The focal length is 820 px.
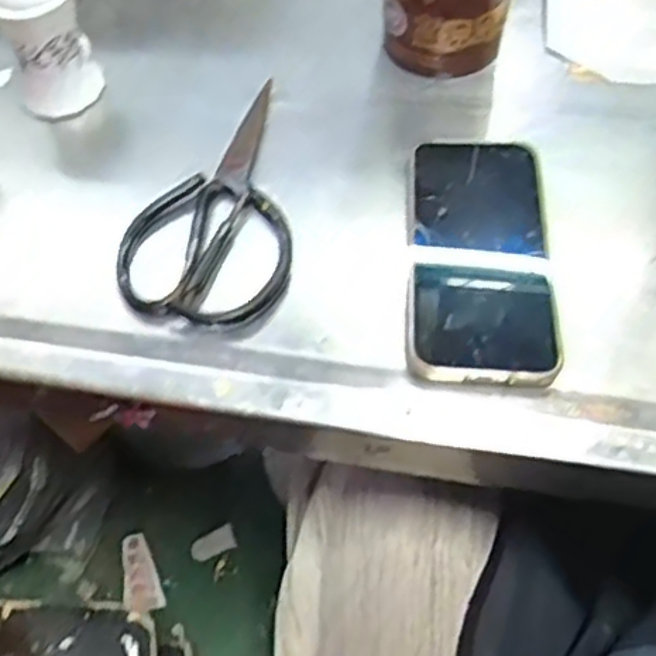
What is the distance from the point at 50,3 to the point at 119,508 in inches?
28.67

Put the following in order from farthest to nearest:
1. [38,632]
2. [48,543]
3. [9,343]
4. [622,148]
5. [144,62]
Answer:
[48,543] → [38,632] → [144,62] → [622,148] → [9,343]

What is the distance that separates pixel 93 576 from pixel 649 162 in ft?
2.71

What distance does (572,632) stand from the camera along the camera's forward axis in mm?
520

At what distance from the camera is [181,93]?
54.2 cm

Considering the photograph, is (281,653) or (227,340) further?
(281,653)

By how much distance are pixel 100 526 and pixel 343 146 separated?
2.266 feet

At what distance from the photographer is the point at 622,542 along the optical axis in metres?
0.54

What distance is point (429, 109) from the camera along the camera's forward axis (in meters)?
0.55

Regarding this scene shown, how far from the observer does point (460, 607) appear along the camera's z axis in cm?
48.4

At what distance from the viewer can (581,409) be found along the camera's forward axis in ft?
1.38

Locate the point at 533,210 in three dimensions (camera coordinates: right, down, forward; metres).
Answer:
(0.114, -0.067, 0.470)

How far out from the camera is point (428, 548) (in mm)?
499

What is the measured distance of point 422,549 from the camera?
1.633 ft

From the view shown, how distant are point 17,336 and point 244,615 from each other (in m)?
0.70

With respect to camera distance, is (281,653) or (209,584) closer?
(281,653)

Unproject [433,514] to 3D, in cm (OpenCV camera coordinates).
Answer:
(6.2, 11.0, 51.6)

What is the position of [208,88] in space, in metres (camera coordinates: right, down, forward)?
(-0.082, -0.164, 0.544)

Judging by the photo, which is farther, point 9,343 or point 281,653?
point 281,653

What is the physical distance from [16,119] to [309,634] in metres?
0.39

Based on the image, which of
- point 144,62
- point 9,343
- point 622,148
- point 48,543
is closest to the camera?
point 9,343

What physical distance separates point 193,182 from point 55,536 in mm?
682

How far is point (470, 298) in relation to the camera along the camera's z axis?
0.43 meters
